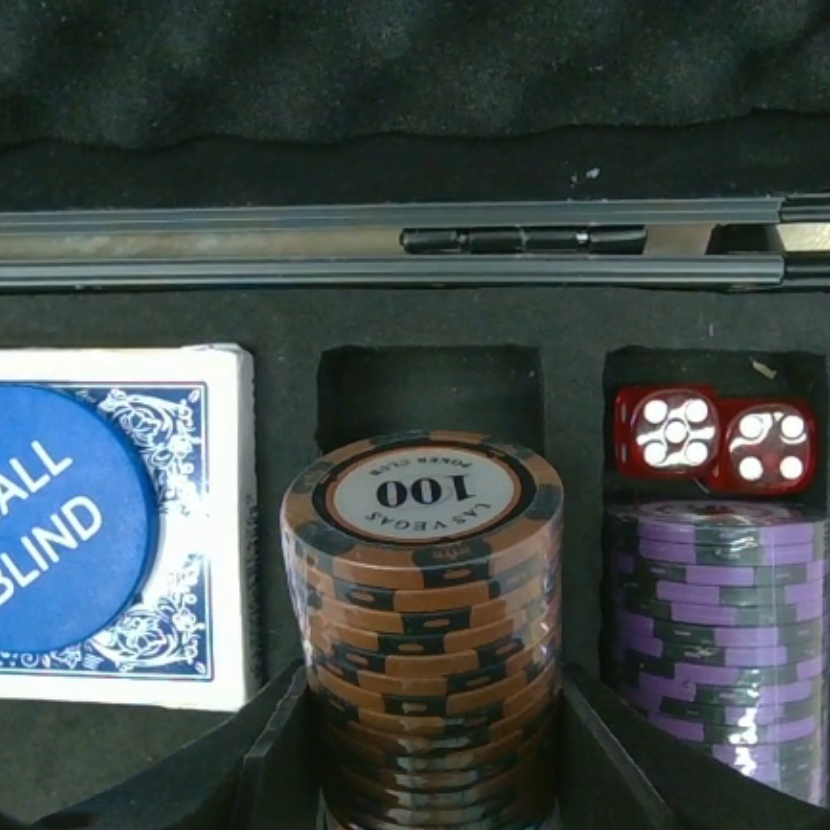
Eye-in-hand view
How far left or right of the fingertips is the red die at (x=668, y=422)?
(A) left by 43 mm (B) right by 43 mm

B

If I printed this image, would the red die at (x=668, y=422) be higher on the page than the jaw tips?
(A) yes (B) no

A

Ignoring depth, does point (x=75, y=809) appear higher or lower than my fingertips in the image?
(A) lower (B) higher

A

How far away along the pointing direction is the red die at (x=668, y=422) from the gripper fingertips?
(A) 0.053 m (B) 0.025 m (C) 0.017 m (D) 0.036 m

D

